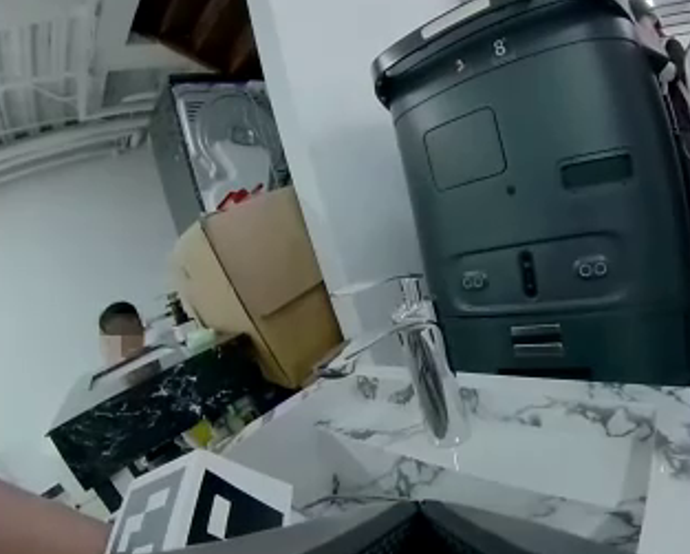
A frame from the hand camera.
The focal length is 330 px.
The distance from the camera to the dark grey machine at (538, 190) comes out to 499 mm.
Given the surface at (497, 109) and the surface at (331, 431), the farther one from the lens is the surface at (497, 109).
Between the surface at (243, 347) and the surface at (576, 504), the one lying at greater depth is the surface at (243, 347).
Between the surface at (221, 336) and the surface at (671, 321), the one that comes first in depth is the surface at (671, 321).
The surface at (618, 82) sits 389 mm from the camera.
